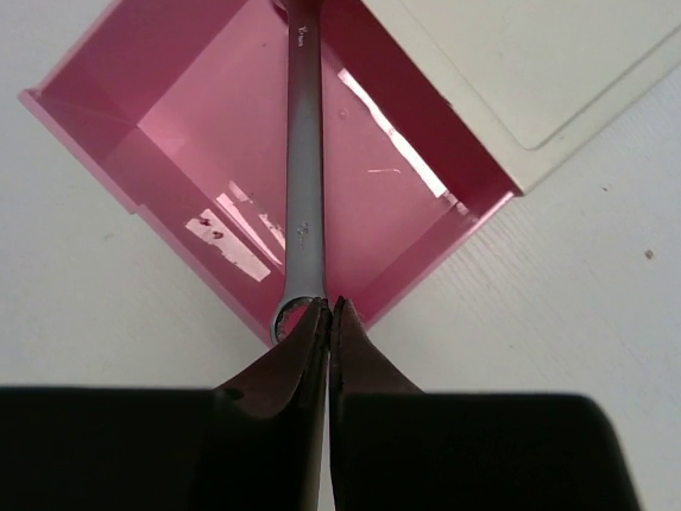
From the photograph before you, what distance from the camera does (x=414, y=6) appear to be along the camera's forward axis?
6.04 inches

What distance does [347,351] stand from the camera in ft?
0.325

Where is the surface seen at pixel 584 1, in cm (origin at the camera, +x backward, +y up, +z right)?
(-14.9, 8.3, 8.0)

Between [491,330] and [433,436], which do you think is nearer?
[433,436]

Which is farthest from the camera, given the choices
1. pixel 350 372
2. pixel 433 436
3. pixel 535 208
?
pixel 535 208

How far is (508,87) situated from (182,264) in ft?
0.817

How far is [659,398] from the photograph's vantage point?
32.4 cm

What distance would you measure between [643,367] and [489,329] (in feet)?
0.377

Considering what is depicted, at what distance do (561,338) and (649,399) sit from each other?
3.17 inches

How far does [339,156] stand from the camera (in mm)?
235

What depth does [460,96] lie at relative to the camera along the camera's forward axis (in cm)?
15.7

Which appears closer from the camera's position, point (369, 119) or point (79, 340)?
point (369, 119)

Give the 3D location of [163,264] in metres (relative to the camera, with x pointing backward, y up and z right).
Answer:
(-0.328, -0.006, -0.124)

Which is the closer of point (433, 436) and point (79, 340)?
point (433, 436)

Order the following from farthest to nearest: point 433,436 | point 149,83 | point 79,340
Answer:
point 79,340 > point 149,83 > point 433,436

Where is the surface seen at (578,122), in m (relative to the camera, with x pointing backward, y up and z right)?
(-0.154, 0.045, 0.080)

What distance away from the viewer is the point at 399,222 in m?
0.237

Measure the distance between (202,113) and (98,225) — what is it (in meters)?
0.143

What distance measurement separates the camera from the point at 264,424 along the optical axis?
1.69 inches

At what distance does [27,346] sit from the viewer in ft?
1.112

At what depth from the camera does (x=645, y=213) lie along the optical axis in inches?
12.23

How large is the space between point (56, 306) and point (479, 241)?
0.992 ft

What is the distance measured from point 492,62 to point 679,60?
61 mm
